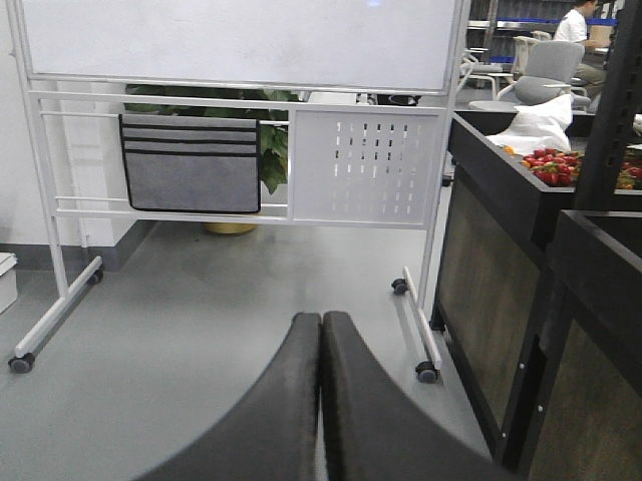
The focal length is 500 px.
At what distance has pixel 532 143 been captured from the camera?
136.9 cm

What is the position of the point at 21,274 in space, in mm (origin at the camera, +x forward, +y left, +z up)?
(2025, 1196, -194)

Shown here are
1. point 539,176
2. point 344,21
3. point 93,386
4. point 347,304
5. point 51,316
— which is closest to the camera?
point 539,176

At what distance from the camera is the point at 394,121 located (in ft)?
4.754

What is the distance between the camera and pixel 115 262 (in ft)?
6.720

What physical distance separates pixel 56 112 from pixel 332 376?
5.418 ft

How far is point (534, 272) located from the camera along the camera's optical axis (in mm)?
1007

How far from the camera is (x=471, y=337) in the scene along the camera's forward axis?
1351 millimetres

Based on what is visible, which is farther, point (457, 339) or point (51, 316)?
point (51, 316)

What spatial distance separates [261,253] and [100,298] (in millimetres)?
698

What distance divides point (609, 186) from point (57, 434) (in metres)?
1.367

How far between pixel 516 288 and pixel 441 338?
66.8 cm

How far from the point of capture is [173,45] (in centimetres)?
136.6

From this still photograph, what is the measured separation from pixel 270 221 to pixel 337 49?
0.553 m

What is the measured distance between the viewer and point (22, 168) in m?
1.882

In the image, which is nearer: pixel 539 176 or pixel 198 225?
pixel 539 176

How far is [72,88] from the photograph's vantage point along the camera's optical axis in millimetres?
1679

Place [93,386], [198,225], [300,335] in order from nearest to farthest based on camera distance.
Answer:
1. [300,335]
2. [93,386]
3. [198,225]

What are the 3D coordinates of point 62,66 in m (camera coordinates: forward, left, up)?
(1.394, 0.710, 0.444)

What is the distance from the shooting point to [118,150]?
1.984 m

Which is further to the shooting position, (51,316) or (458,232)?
(51,316)

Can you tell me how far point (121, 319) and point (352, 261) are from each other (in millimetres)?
979

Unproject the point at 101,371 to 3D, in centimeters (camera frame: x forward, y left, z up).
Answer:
(150.6, 64.9, -43.7)
